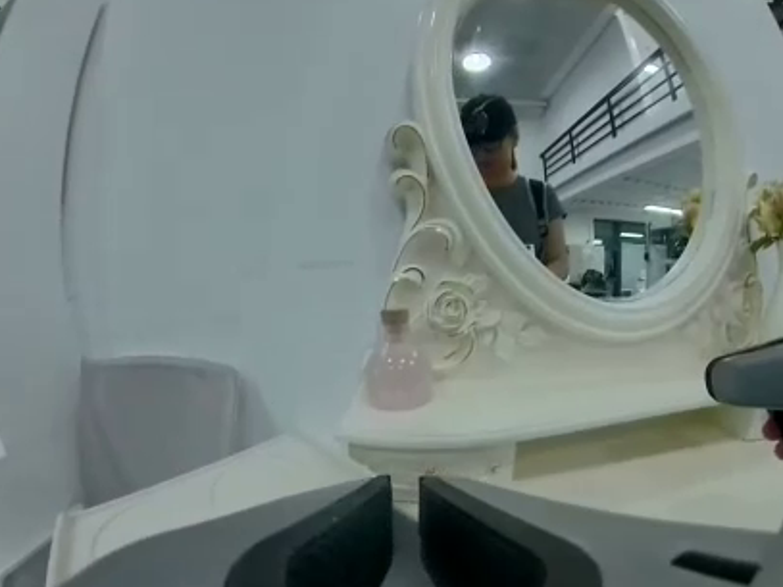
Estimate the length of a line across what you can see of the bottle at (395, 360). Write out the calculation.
Real size ≈ 6.5 cm
Endpoints: (368, 360), (428, 360)
Apparent size = 428 − 368 = 60 px
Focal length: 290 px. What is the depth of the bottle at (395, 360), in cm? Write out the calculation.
Depth = focal length × real size ÷ apparent size = 290 × 6.5 ÷ 60 = 31.4 cm
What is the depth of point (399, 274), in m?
0.348
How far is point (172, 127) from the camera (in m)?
0.365
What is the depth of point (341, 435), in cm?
26.6
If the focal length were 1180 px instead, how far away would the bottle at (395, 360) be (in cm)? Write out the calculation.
Depth = focal length × real size ÷ apparent size = 1180 × 6.5 ÷ 60 = 127.8 cm
